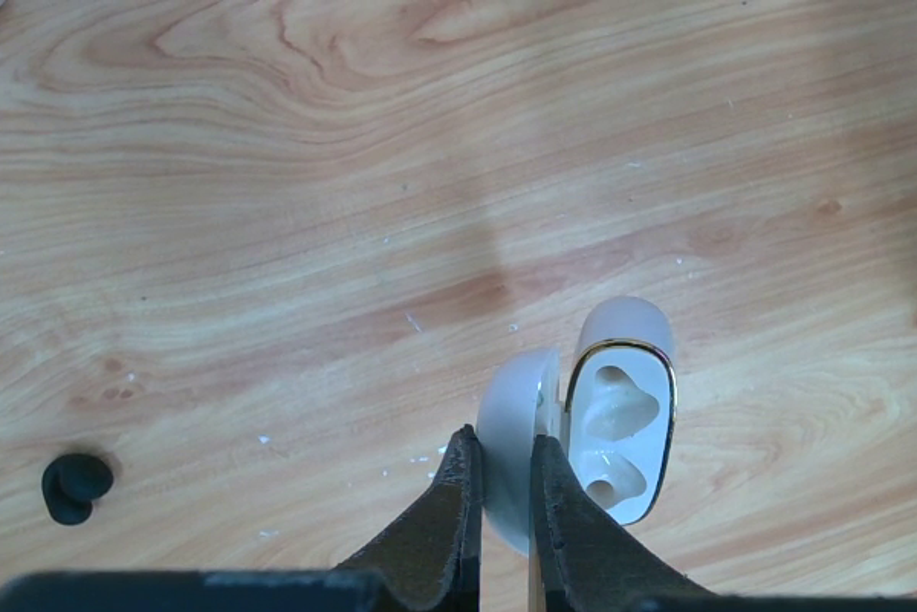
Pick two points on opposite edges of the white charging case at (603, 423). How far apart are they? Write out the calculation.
Physical size ≈ 4.2 cm
Endpoints: (477, 434), (674, 417)
Size in pixels = √((674 - 477)² + (434 - 417)²) = 198 px
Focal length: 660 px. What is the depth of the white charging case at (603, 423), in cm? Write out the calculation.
Depth = focal length · physical size / size in pixels = 660 · 4.2 / 198 = 14.0 cm
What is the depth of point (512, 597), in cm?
28.6
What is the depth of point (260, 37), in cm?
21.5
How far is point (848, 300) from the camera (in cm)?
27.0
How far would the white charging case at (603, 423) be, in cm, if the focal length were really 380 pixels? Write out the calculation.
Depth = focal length · physical size / size in pixels = 380 · 4.2 / 198 = 8.1 cm
